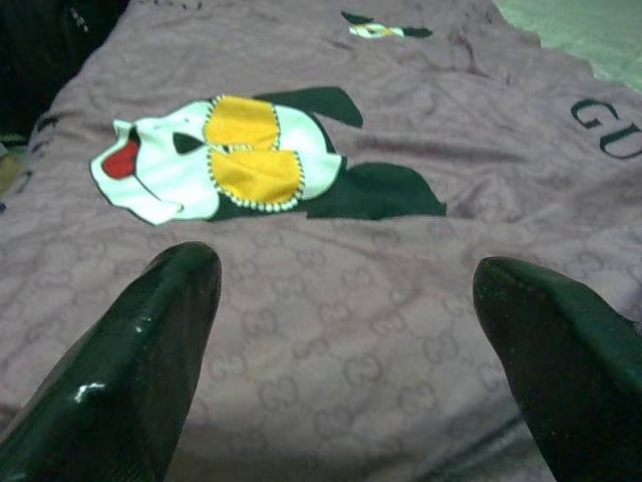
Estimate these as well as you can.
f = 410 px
In camera coordinates, the spot at pixel (589,179) has a depth of 13.0 inches.
In camera coordinates, the spot at pixel (515,292) has a depth of 3.3 inches.
In camera coordinates, the spot at pixel (228,352) has a depth of 7.1 inches.
In camera coordinates, the spot at pixel (315,105) has a depth of 15.6 inches.
In camera coordinates, the spot at pixel (515,231) has a depth of 10.4 inches.
In camera coordinates, the spot at pixel (441,273) has a depth of 9.0 inches.
The spot at pixel (141,114) has a depth from the camera of 14.1 inches.
The distance of the spot at pixel (515,292) from the spot at pixel (589,179) is about 12.2 inches.
